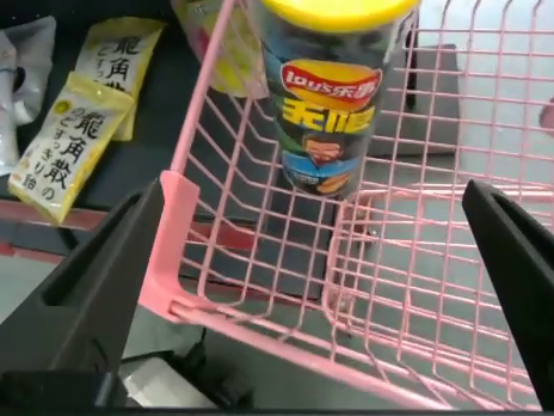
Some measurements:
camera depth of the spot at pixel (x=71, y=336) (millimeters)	68
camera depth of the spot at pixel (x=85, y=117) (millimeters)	530
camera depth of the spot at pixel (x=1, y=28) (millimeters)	665
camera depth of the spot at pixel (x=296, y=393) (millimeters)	867
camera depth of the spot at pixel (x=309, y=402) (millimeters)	862
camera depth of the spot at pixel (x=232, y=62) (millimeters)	433
